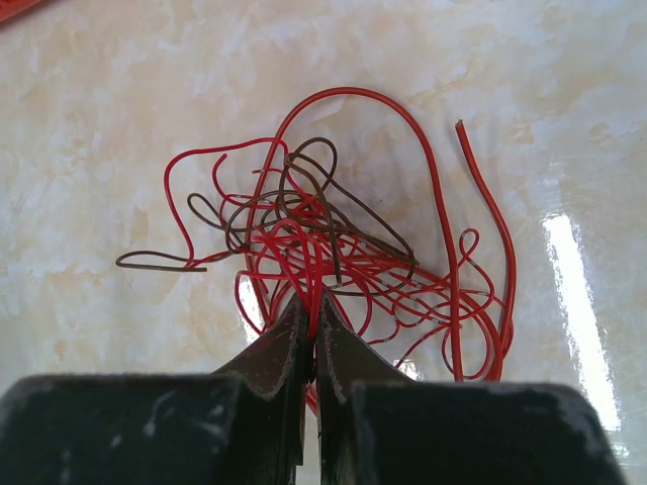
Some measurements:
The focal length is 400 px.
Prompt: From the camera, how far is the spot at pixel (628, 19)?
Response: Approximately 15.5cm

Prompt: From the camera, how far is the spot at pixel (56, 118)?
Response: Approximately 26.7cm

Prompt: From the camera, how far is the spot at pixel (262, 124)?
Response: Approximately 21.3cm

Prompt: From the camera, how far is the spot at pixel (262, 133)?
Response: Approximately 21.3cm

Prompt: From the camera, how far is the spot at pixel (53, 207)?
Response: Approximately 27.0cm

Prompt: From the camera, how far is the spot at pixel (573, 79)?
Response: Approximately 16.2cm

